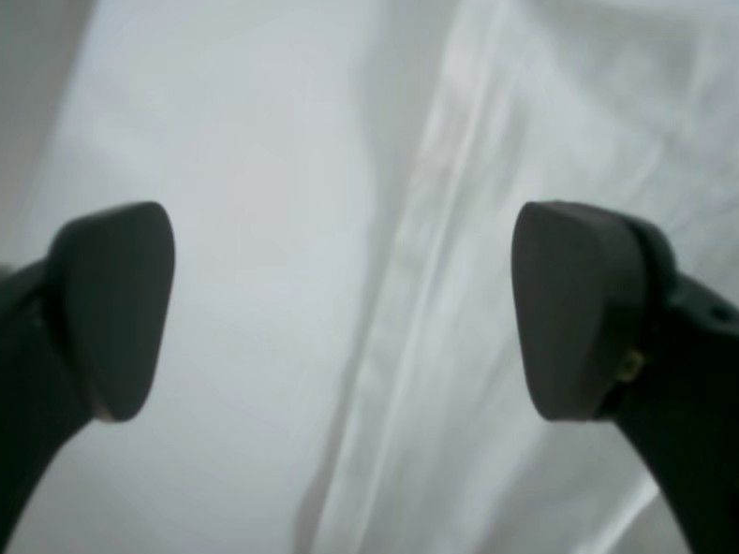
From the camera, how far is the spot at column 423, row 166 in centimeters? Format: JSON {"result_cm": 25.0}
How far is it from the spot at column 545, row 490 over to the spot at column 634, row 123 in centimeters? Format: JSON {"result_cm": 17.8}
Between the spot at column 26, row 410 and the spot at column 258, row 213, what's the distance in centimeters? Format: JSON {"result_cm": 19.0}
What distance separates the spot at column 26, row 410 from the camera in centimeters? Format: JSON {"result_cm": 7.0}
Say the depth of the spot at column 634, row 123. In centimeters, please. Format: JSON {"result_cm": 24.6}
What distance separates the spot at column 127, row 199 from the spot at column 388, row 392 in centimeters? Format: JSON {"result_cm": 16.4}
